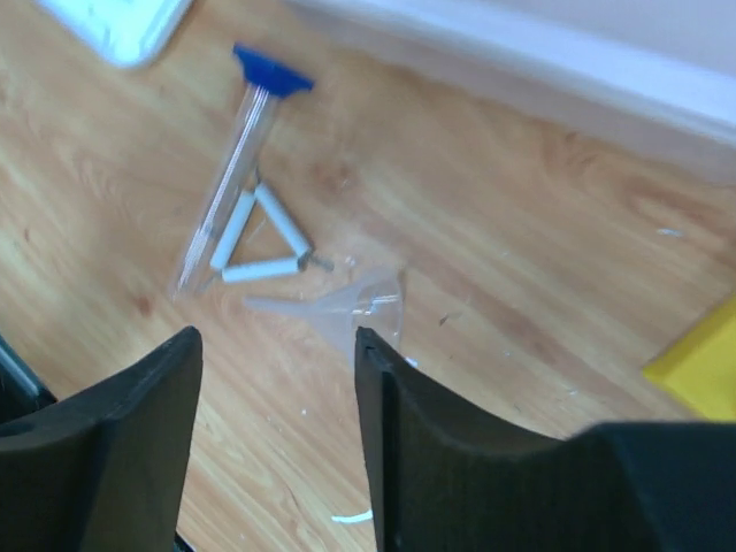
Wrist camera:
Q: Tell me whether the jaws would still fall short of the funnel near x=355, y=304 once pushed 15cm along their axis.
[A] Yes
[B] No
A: B
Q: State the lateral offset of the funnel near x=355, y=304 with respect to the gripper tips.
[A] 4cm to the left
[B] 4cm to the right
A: B
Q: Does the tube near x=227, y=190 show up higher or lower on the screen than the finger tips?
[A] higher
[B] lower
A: A
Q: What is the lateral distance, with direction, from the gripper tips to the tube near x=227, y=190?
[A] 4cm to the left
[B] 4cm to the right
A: A
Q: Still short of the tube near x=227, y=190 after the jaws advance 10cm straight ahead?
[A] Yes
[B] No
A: A
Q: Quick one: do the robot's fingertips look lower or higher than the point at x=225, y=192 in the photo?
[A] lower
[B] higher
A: A
